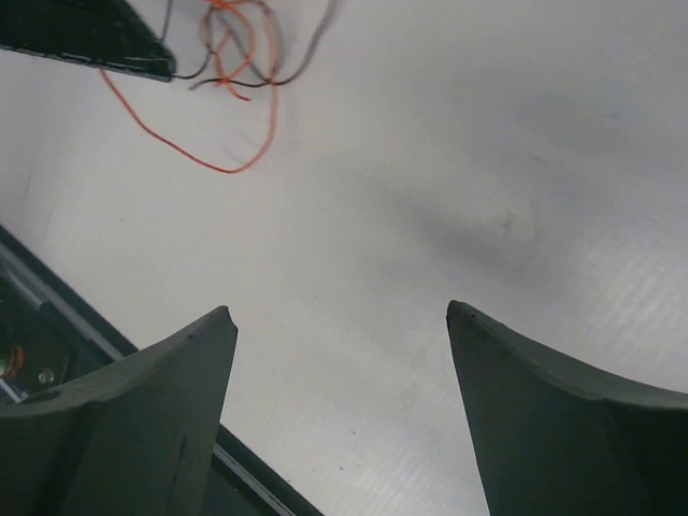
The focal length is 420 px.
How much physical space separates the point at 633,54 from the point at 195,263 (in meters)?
0.29

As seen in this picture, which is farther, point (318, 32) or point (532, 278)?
point (318, 32)

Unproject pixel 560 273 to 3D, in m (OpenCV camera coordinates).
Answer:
(0.109, 0.005, 0.212)

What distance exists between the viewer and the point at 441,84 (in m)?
0.23

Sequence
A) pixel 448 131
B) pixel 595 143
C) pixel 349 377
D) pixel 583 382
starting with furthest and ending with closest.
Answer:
pixel 349 377 → pixel 448 131 → pixel 595 143 → pixel 583 382

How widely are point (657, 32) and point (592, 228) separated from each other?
0.293 feet

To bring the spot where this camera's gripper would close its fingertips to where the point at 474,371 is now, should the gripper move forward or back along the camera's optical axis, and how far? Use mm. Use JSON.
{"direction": "back", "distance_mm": 27}

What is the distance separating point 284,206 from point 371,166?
0.214 ft

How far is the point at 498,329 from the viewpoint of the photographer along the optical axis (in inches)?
4.57

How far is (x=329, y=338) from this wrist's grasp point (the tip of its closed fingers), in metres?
0.13

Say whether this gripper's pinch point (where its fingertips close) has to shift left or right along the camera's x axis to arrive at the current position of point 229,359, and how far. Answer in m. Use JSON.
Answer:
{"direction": "left", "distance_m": 0.038}

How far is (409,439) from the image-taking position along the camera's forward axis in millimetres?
257

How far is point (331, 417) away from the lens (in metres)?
0.28

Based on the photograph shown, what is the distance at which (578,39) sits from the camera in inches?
7.78

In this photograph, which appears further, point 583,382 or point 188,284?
point 188,284

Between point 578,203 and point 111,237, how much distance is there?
34.3cm

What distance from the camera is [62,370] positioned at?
15.03 inches

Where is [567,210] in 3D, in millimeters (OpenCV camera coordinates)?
(110, -27, 208)

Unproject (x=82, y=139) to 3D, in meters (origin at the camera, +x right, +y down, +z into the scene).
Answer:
(-0.222, -0.105, 0.350)

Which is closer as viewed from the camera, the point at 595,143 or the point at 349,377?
the point at 595,143

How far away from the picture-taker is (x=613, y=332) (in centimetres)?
20.5

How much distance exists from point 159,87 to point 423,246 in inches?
9.01

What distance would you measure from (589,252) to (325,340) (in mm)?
160

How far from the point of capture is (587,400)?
0.219 feet

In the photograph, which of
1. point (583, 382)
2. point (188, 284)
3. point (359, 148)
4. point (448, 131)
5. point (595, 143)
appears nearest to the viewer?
point (583, 382)

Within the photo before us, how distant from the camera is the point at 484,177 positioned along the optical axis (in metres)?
0.22

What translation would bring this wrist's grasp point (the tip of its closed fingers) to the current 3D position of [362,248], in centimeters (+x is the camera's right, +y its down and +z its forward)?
(1.2, -2.7, 10.6)
